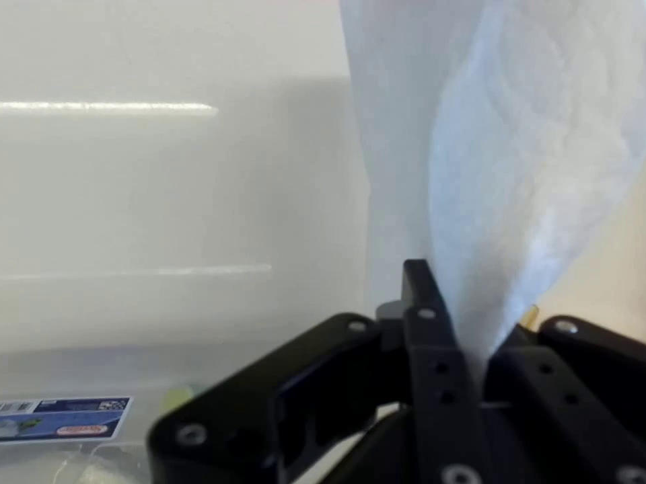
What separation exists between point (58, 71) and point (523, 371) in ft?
0.85

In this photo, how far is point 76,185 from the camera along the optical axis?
0.914 ft

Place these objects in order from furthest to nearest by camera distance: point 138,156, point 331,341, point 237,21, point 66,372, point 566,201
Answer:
point 66,372
point 138,156
point 237,21
point 566,201
point 331,341

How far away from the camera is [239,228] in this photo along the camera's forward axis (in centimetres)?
30.3

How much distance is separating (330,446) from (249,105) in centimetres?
20.8

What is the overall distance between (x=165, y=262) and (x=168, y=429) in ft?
0.75

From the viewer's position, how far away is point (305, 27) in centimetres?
26.3

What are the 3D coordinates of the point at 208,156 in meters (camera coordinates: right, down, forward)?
(-0.065, -0.049, 0.283)

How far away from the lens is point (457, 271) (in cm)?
14.2

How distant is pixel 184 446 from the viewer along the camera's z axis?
83 millimetres

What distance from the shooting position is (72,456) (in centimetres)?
31.4

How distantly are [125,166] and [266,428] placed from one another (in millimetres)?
227

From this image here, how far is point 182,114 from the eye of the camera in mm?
272

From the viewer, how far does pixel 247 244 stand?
30.8cm

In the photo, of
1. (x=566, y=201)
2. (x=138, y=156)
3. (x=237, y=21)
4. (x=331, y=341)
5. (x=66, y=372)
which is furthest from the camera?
(x=66, y=372)

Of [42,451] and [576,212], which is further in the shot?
[42,451]

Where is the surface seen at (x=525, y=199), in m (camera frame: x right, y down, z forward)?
(0.057, -0.012, 0.138)

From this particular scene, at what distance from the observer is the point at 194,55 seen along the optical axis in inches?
10.26

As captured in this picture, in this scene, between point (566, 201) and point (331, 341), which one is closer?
point (331, 341)

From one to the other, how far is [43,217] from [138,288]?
66 millimetres

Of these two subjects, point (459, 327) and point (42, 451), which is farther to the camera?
point (42, 451)

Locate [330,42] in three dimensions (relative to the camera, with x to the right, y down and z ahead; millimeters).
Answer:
(4, -108, 268)

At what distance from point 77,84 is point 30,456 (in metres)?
0.21
